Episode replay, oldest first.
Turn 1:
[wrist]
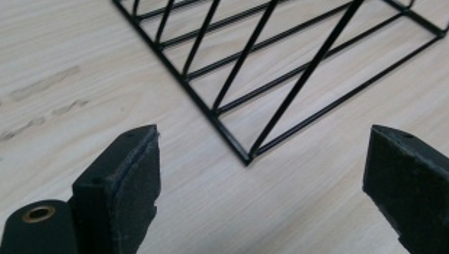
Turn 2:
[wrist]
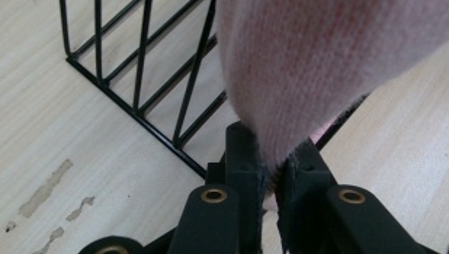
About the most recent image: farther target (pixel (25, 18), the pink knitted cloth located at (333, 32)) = Pixel (25, 18)
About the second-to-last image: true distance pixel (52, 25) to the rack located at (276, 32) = 153 mm
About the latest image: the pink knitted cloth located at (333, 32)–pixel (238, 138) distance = 45 mm
